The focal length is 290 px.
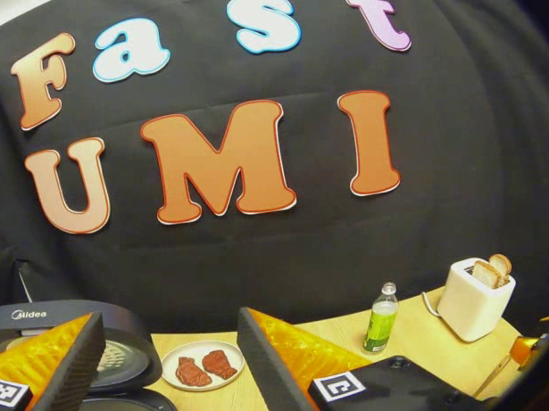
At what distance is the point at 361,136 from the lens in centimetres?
73.6

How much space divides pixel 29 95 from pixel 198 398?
1123 millimetres

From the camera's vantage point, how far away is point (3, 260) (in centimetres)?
65.6

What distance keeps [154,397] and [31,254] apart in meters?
0.871

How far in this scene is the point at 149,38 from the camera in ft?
2.027

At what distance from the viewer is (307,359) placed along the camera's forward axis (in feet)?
0.337

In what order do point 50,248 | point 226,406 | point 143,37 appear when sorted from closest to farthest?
1. point 226,406
2. point 143,37
3. point 50,248

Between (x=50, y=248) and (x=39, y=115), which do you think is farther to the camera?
(x=50, y=248)

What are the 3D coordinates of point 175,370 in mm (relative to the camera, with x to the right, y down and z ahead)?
(-198, 470, 571)

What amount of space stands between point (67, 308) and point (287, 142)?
2.098 feet

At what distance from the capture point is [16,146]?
0.657m

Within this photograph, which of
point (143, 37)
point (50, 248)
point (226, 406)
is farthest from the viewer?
point (50, 248)

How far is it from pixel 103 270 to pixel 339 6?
4.002 feet

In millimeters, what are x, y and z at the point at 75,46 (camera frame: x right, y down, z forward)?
(-559, -581, 595)

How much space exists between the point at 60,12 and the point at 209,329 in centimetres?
134.9

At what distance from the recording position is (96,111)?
0.652 meters

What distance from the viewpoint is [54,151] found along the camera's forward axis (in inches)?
26.17

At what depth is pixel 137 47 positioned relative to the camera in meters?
0.619

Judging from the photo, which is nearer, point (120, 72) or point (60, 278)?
point (120, 72)

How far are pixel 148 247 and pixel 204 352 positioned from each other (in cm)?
38.3

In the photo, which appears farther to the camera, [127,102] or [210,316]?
[210,316]

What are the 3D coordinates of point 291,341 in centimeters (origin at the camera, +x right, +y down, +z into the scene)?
(1.3, 6.9, 11.9)

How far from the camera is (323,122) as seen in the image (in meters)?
0.716
